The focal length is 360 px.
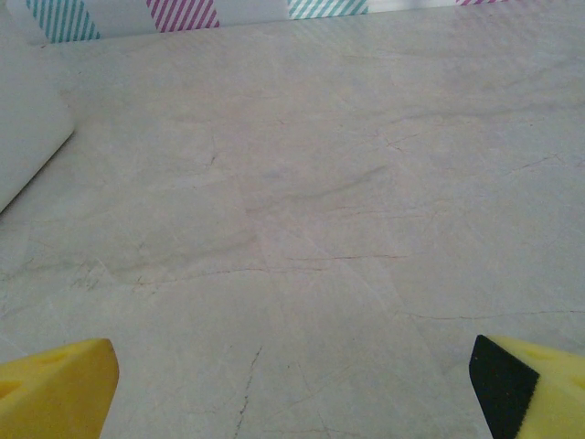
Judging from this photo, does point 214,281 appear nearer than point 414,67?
Yes

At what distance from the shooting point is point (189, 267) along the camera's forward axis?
20.7cm

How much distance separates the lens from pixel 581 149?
0.708 feet

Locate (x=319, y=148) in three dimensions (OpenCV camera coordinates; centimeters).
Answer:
(2.2, -5.1, 25.5)

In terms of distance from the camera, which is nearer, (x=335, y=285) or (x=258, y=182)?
(x=335, y=285)

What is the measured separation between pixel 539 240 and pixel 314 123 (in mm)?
166

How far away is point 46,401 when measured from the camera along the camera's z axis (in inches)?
2.68

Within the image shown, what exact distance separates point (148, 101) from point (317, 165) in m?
0.198

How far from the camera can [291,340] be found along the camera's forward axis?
0.556ft

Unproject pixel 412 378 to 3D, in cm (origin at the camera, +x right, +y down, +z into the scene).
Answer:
(5.2, 6.6, 15.0)

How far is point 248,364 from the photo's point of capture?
166 millimetres

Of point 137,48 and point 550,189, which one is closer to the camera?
point 550,189

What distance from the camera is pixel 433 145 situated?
23.8 centimetres

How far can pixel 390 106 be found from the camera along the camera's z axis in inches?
10.78

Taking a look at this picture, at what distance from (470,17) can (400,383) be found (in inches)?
13.87

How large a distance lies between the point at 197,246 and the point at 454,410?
0.504ft

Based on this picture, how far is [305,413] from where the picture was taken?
14.9 cm

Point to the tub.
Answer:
(27, 128)
